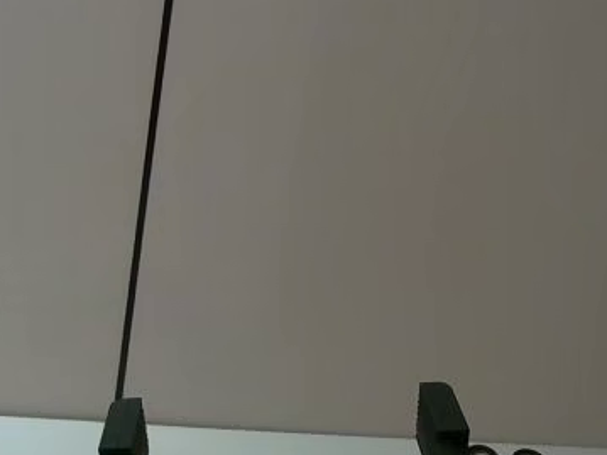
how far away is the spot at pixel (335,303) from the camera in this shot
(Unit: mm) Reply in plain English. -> The distance from the camera to the spot at pixel (335,303) is 400 millimeters.
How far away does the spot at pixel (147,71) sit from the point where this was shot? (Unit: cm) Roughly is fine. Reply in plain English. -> Seen from the camera, the spot at pixel (147,71) lies at a depth of 33 centimeters.
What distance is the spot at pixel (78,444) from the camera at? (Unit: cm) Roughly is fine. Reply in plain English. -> Measured from the camera, the spot at pixel (78,444) is 38 centimeters away.
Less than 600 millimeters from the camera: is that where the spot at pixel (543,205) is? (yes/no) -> Yes.
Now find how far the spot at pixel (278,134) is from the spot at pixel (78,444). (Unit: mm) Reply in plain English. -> The estimated distance from the spot at pixel (278,134) to the spot at pixel (78,444) is 214 millimeters.
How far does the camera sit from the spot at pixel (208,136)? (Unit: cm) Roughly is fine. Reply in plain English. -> The distance from the camera to the spot at pixel (208,136) is 35 centimeters.
